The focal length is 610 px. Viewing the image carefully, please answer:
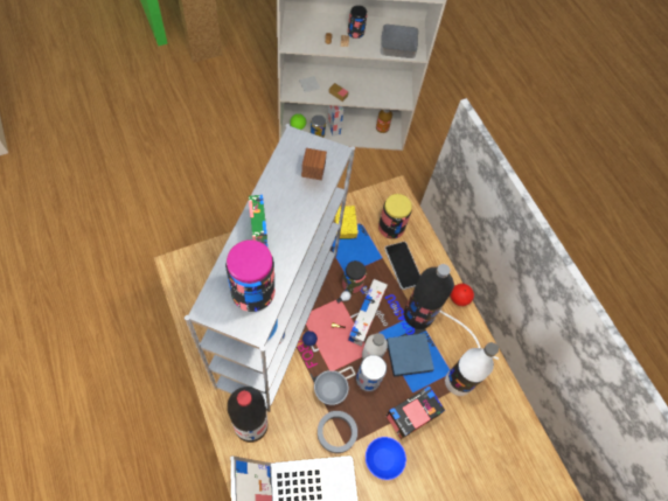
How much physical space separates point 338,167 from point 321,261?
1.167 ft

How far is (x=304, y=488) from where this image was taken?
1529 millimetres

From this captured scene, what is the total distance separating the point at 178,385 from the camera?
7.550ft

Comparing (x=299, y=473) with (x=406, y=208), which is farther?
(x=406, y=208)

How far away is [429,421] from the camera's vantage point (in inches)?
62.76

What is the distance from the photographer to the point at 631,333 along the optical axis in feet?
8.308

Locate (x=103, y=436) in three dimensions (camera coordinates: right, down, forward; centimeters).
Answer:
(-83.7, 67.3, 220.1)

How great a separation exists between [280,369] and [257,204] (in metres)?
0.621

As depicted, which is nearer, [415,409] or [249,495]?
[249,495]

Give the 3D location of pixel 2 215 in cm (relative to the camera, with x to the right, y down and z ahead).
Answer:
(-141.5, -15.1, 256.4)

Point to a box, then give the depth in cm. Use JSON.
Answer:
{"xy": [258, 218], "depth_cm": 117.2}

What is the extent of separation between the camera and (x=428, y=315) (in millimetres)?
1652

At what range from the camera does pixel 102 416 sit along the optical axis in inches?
87.84

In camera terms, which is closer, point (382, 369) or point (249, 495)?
point (249, 495)

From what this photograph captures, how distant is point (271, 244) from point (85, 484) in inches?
56.33

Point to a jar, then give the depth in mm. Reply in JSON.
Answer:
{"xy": [251, 275], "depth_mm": 1039}

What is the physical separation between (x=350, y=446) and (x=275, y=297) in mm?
586

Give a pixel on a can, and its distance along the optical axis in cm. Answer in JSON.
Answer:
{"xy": [370, 373], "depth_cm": 155.9}

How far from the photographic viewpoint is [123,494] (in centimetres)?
212.1

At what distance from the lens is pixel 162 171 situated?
2.718 meters
